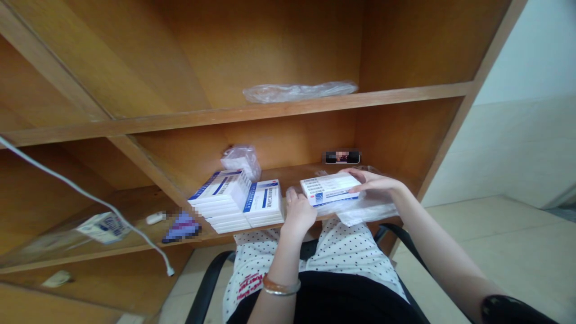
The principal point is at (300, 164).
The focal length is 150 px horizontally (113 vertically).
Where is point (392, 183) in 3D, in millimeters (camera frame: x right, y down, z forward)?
(214, 59, 342)

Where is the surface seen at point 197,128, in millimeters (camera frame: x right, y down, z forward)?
(-256, -116, 365)

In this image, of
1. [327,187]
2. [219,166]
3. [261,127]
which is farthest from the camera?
[261,127]

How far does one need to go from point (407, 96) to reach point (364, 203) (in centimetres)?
32.3

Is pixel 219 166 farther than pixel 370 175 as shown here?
Yes

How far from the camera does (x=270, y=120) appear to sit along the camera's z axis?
1.792 feet

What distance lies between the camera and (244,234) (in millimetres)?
498

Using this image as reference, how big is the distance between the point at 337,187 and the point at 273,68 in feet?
1.64

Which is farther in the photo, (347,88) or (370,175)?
(370,175)

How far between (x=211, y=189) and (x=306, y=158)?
430 mm

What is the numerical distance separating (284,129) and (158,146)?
400 millimetres

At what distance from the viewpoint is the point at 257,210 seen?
1.077 feet

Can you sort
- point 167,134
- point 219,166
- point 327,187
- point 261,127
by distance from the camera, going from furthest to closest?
point 261,127 > point 219,166 > point 327,187 > point 167,134

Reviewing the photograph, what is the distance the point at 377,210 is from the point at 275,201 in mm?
256

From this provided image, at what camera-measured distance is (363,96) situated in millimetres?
214

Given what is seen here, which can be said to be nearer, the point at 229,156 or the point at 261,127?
the point at 229,156

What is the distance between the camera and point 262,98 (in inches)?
11.48

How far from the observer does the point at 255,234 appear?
1.642 feet

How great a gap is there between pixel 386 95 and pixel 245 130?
0.47m

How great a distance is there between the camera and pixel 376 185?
0.35m

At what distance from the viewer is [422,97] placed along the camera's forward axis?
22.5 cm

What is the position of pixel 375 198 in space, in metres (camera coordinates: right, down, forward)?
(0.211, 0.126, 0.408)

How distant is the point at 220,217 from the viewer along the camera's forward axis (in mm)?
321
